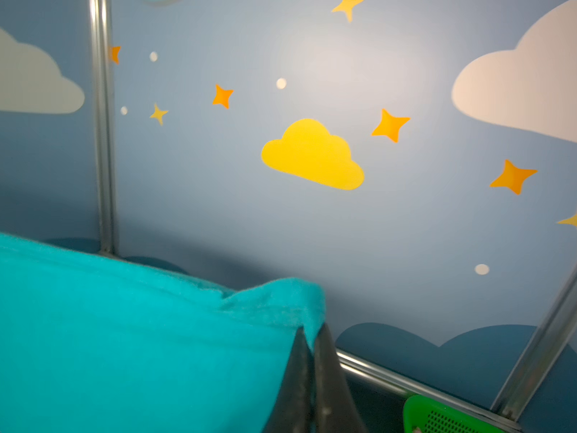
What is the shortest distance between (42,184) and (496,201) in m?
1.157

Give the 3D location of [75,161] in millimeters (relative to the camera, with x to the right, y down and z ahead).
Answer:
(-584, -145, 706)

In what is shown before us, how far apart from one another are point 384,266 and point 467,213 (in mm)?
204

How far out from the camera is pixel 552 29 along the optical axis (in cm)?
35.3

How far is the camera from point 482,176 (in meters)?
0.444

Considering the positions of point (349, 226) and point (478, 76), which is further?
point (349, 226)

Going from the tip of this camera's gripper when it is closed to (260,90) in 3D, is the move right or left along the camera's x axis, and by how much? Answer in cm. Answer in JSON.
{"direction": "left", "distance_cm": 6.8}

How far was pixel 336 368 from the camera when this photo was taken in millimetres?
73

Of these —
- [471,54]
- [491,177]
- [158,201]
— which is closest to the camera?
[471,54]

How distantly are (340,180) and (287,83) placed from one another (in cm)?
23.3

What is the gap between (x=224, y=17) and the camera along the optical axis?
1.743 feet

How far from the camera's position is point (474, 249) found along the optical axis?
0.485 metres

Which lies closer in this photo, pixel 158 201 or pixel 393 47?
pixel 393 47

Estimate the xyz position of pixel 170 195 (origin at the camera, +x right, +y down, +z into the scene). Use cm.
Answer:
(-33.7, -5.8, 72.3)

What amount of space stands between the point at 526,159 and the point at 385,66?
1.008 feet

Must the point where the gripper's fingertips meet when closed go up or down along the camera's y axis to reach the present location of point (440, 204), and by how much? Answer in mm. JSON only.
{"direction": "up", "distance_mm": 72}

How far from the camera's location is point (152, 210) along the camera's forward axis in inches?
29.95

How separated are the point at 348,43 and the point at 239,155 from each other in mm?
335

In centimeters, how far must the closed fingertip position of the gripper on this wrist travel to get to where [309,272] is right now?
55.7

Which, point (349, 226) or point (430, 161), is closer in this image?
point (430, 161)

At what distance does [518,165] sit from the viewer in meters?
0.420

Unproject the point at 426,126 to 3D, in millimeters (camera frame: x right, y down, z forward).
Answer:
(273, -167, 457)

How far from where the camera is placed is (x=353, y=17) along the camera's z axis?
44.9 cm

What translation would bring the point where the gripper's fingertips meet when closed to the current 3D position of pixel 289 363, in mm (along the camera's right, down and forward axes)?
(-5, -4, -19)

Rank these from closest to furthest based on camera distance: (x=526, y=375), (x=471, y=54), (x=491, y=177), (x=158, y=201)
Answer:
(x=471, y=54) < (x=491, y=177) < (x=526, y=375) < (x=158, y=201)

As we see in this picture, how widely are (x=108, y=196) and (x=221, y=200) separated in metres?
0.380

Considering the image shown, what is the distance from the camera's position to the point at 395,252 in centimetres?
54.7
